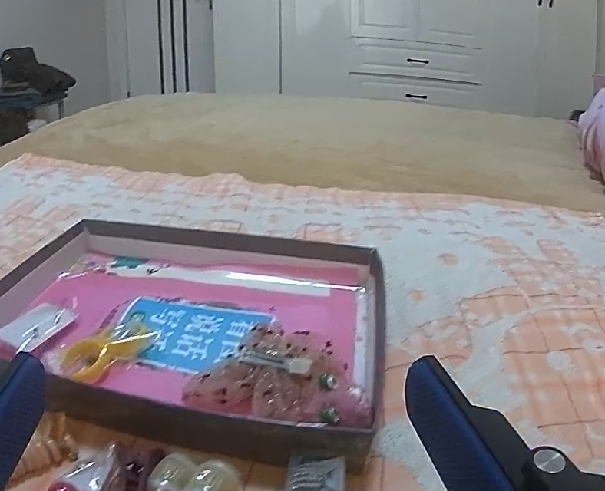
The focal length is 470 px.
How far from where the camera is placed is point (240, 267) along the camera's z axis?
44.8cm

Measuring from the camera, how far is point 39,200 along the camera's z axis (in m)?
0.594

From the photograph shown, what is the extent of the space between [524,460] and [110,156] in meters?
0.867

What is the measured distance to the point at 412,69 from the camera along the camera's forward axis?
2.524 metres

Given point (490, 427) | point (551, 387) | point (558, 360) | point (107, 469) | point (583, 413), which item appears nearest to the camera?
point (490, 427)

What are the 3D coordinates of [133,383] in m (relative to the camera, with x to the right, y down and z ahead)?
(-0.113, 0.096, 0.297)

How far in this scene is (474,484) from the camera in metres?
0.078

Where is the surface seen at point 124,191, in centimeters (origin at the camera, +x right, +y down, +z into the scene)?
(-25.3, -7.8, 64.0)

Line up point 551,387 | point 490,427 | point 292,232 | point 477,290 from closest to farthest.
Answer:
point 490,427, point 551,387, point 477,290, point 292,232

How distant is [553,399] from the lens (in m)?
0.295

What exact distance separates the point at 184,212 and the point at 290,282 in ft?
0.675

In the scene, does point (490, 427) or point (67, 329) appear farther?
point (67, 329)

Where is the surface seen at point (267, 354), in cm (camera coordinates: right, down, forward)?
(-2.1, 6.9, 29.7)

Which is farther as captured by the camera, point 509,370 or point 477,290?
point 477,290

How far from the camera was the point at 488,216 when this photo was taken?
2.038 ft

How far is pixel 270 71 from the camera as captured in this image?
261.1cm

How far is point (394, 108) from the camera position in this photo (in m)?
1.509

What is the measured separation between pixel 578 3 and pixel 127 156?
276.8 centimetres

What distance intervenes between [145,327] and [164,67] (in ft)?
10.702

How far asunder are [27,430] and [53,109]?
262.8 cm

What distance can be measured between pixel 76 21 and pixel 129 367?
10.317 feet

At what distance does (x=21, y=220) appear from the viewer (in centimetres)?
52.9

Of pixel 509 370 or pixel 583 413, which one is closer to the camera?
pixel 583 413
